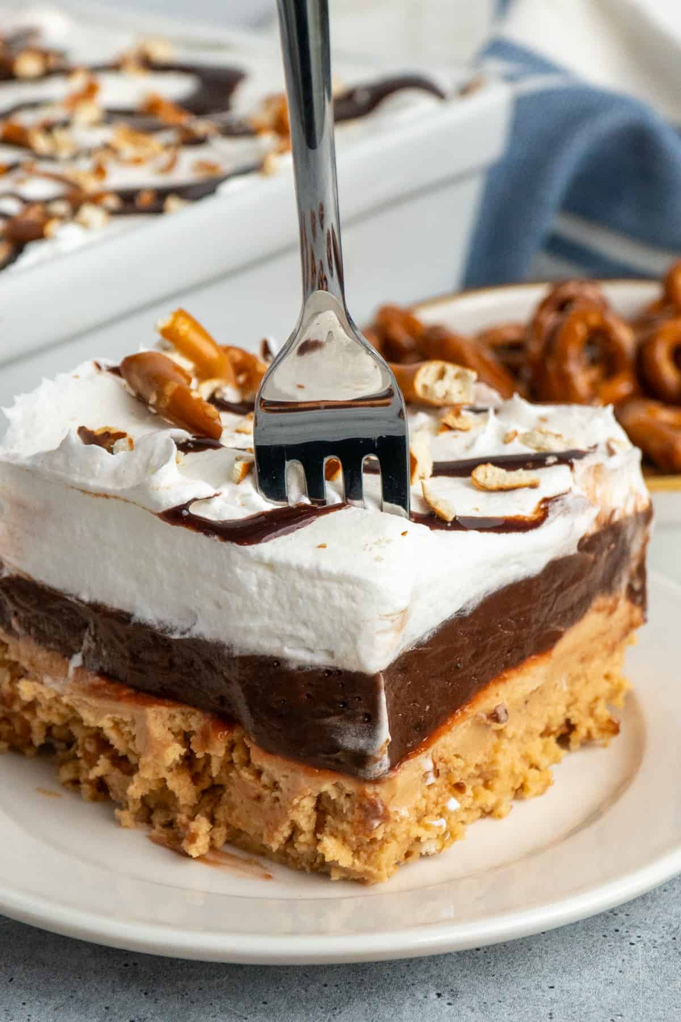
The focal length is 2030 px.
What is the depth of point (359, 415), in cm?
32.7
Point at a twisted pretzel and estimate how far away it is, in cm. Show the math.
Location: (579, 364)
Edges: (566, 401), (614, 315)
Apparent size = √((614 - 566)² + (401 - 315)²) = 98 px
Physical size ≈ 2.4 cm
Distance = focal length × physical size / apparent size = 2030 × 2.4 / 98 = 49.7 cm
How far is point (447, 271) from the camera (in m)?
0.56
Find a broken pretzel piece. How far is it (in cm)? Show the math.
Location: (169, 393)
Edges: (126, 357), (219, 435)
Apparent size = √((219 - 126)² + (435 - 357)²) = 121 px
Physical size ≈ 2.1 cm
Distance = focal length × physical size / apparent size = 2030 × 2.1 / 121 = 35.2 cm
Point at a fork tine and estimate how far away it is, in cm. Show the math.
Location: (394, 470)
Edges: (391, 436), (402, 512)
Apparent size = √((402 - 391)² + (512 - 436)²) = 77 px
Physical size ≈ 1.2 cm
Distance = focal length × physical size / apparent size = 2030 × 1.2 / 77 = 31.6 cm
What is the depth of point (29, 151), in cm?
51.1
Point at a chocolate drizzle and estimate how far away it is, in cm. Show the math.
Location: (248, 524)
Edges: (162, 520), (346, 506)
Apparent size = √((346 - 162)² + (520 - 506)²) = 185 px
Physical size ≈ 2.9 cm
Distance = focal length × physical size / apparent size = 2030 × 2.9 / 185 = 31.8 cm
